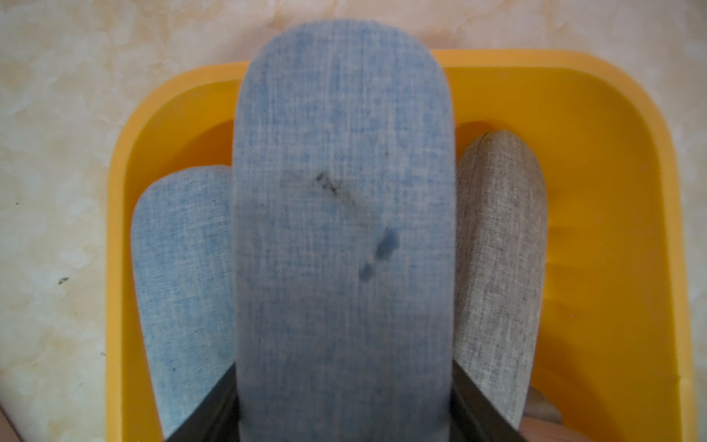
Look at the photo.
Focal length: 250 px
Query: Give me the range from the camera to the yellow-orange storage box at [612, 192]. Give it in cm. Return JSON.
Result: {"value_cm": 12.3}
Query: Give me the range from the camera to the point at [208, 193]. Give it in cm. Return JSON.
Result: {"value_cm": 9.7}
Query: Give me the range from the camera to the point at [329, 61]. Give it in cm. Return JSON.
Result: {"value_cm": 6.4}
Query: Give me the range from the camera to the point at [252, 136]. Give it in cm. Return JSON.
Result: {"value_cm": 6.5}
